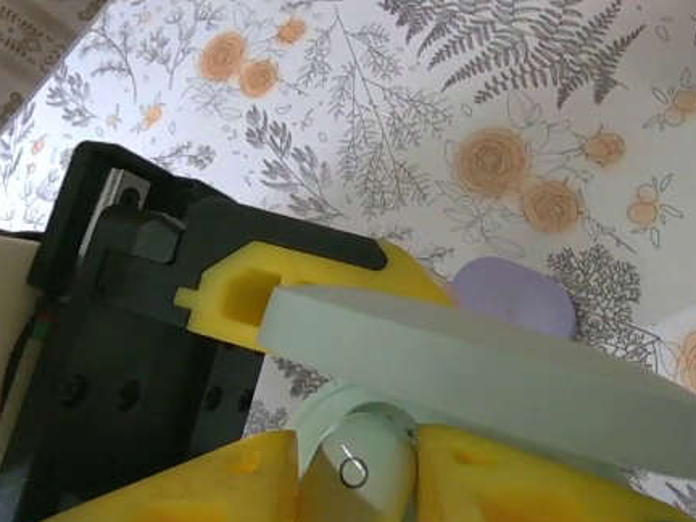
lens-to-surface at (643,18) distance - 32.2cm
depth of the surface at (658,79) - 31.2cm
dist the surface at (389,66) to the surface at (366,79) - 1.6cm
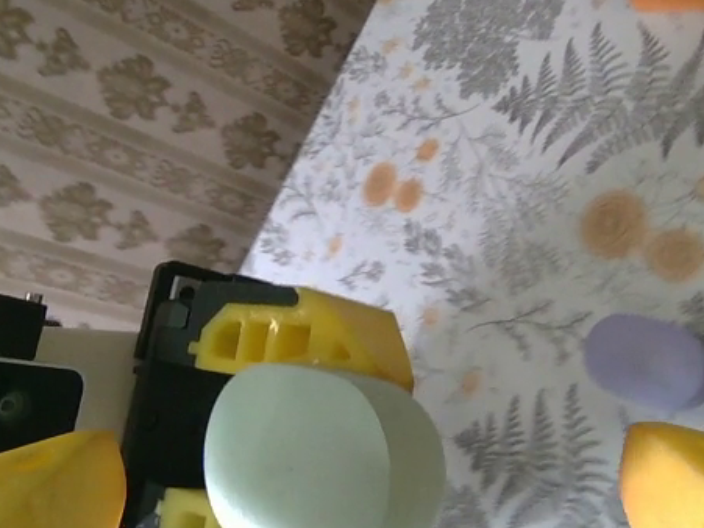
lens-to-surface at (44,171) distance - 59.6cm
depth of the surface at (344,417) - 12.7cm
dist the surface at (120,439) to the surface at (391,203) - 33.4cm
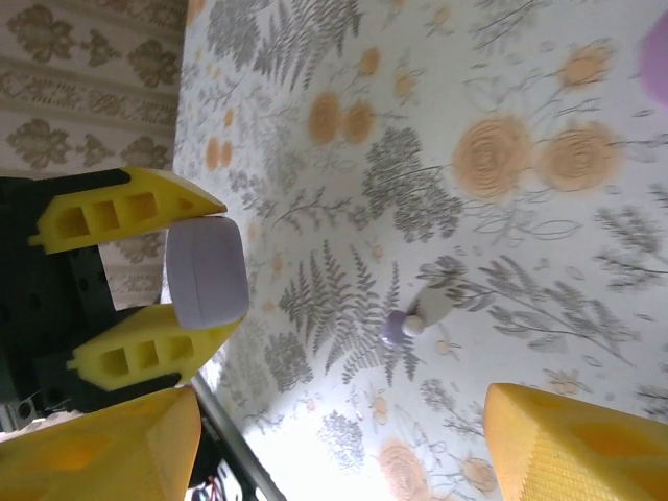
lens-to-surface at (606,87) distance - 16.4cm
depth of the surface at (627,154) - 15.8cm
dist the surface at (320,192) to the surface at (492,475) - 21.3cm
